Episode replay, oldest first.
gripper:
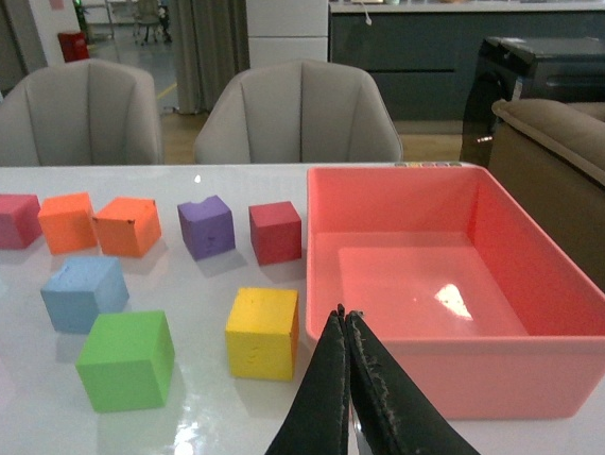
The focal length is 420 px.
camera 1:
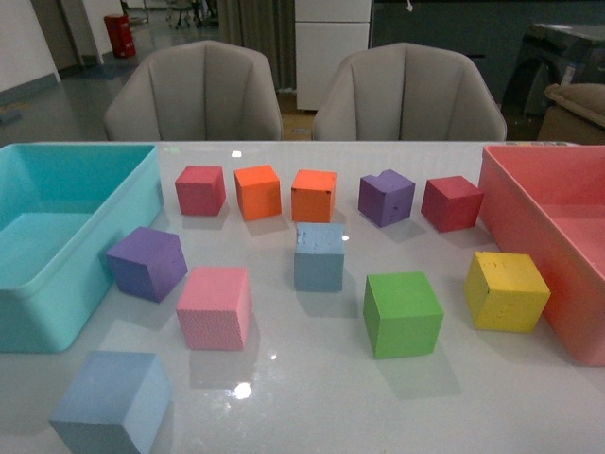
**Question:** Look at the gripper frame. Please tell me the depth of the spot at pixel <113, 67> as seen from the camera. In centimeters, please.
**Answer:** ~103.1 centimeters.

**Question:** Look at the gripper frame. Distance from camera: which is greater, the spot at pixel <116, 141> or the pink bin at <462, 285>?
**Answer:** The spot at pixel <116, 141>.

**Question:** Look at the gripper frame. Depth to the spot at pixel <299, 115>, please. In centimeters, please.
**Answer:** ~107.4 centimeters.

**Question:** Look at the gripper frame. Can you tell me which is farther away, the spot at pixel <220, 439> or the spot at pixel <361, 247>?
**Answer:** The spot at pixel <361, 247>.

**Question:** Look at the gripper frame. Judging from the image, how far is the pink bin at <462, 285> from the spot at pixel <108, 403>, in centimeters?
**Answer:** ~41.7 centimeters.

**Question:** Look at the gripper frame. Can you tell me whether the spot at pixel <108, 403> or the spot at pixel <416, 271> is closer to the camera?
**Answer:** The spot at pixel <108, 403>.

